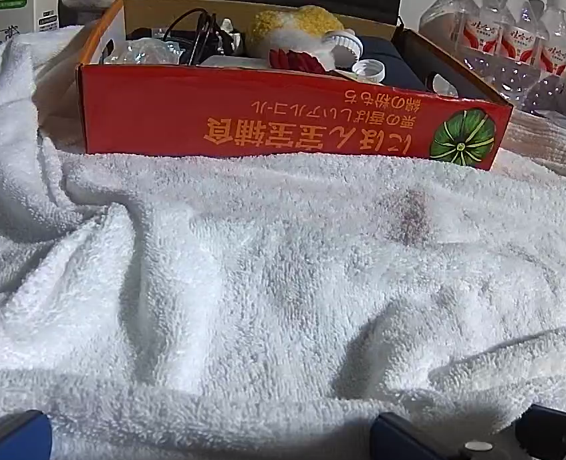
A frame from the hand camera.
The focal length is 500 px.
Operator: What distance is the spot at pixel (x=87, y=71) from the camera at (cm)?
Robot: 28.7 cm
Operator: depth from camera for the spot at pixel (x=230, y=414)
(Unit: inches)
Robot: 5.5 in
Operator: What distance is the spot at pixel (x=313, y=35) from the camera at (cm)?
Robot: 42.8 cm
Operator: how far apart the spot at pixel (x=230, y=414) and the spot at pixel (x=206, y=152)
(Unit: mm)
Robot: 232 mm
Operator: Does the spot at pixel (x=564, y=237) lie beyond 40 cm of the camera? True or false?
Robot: False
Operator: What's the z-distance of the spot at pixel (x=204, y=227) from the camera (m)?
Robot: 0.213 m
